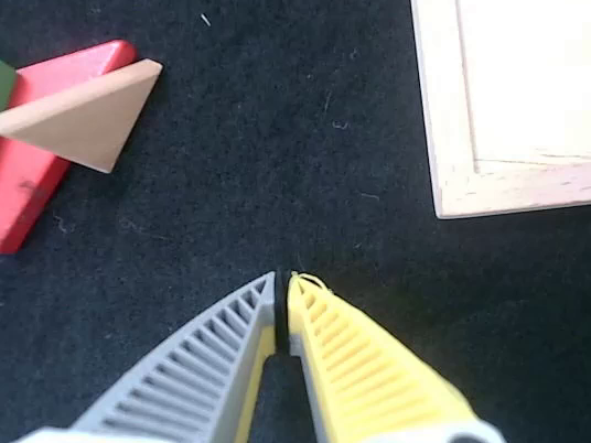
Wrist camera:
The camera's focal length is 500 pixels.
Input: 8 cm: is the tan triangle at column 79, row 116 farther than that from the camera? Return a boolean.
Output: true
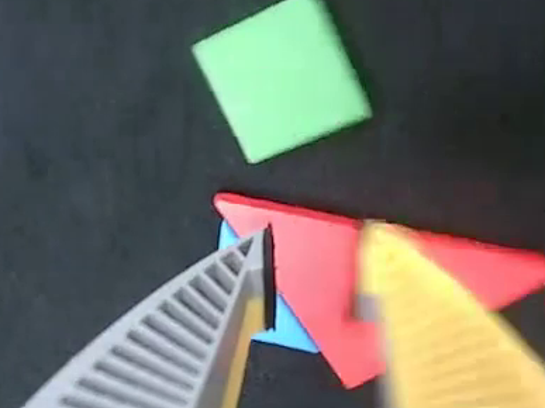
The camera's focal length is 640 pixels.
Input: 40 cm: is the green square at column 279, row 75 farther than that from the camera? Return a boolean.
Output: false
